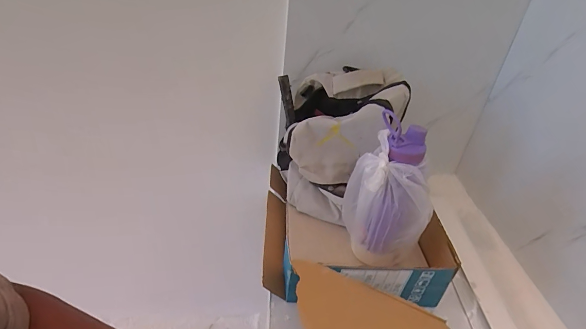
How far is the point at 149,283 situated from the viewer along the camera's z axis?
1218mm

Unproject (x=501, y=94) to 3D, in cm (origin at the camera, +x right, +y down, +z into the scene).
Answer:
(58.5, -19.7, 92.7)

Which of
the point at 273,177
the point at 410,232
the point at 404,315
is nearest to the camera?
the point at 404,315

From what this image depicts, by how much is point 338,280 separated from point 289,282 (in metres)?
0.11

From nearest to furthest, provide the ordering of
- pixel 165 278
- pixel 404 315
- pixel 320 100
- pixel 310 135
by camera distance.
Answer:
pixel 404 315 < pixel 310 135 < pixel 320 100 < pixel 165 278

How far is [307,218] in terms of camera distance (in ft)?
2.63

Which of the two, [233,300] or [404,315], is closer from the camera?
[404,315]

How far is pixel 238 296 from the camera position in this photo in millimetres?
1257

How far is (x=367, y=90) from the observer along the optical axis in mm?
754

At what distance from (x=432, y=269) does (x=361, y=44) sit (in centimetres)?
61.7

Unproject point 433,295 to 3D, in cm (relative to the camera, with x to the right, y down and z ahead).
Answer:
(27.5, 25.7, 64.7)

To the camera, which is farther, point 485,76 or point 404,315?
point 485,76

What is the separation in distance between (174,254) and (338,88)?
0.82 metres

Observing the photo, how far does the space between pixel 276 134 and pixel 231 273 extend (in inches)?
23.79

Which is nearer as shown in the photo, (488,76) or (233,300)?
(488,76)

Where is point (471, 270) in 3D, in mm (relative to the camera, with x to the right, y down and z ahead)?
(395, 233, 728)

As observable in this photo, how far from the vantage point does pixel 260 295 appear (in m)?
1.26

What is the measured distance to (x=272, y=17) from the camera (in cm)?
59.6

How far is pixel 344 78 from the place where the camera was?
2.419 ft

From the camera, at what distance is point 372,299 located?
0.55m

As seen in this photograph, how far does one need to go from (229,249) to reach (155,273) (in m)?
0.30

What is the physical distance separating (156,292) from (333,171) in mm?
896

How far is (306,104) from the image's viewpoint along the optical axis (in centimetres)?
86.2
